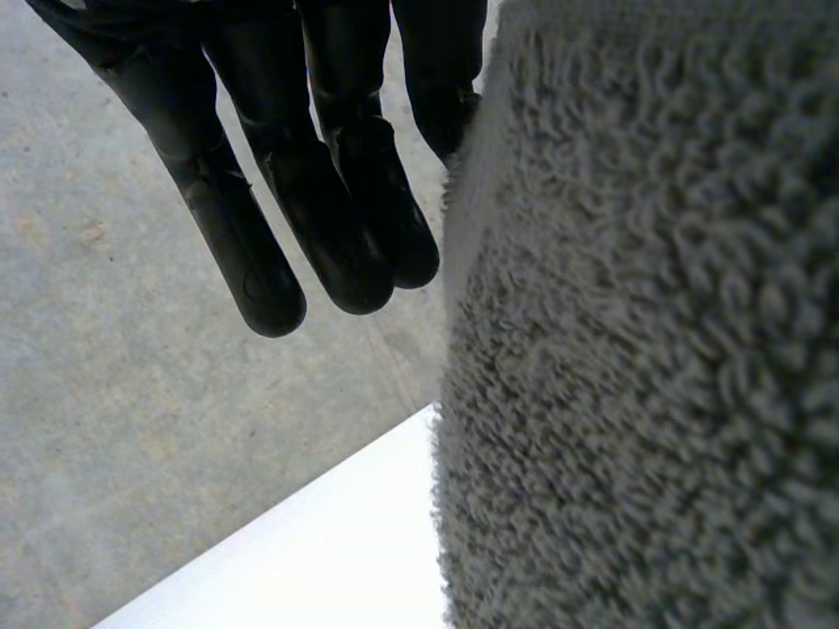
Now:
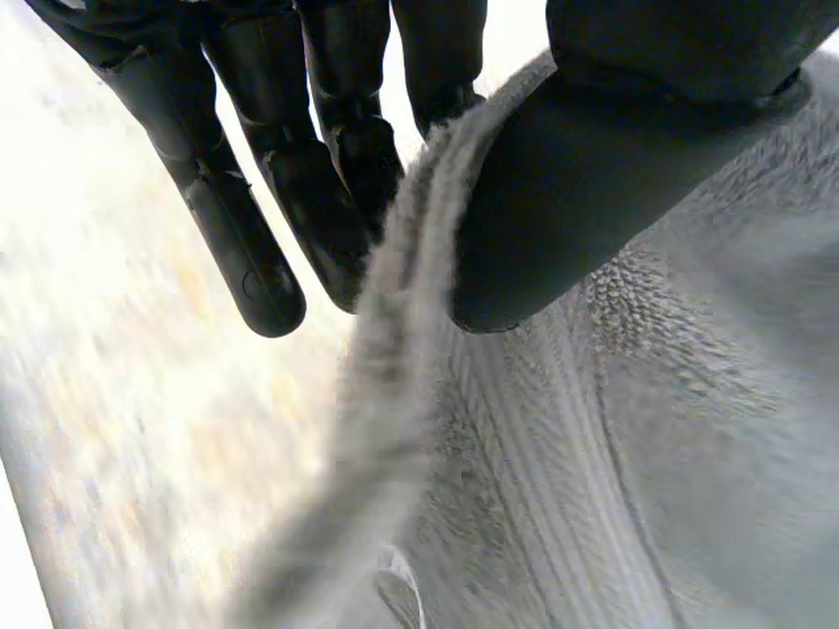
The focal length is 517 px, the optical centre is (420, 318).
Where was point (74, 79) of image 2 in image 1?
out of view
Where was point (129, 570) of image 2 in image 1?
out of view
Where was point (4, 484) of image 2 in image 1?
out of view
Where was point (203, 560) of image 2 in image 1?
out of view
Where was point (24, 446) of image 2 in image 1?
out of view
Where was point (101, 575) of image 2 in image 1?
out of view
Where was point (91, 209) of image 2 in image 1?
out of view
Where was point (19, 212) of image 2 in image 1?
out of view
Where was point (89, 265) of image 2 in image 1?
out of view
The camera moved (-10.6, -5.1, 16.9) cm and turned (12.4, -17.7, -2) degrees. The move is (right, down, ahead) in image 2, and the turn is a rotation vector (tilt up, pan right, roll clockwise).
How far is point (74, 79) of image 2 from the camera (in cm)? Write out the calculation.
Same point in image 1: out of view, so can't triangulate
Estimated depth ≈ 57.5 cm
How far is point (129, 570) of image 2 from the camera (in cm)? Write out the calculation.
Same point in image 1: out of view, so can't triangulate
Estimated depth ≈ 48.4 cm
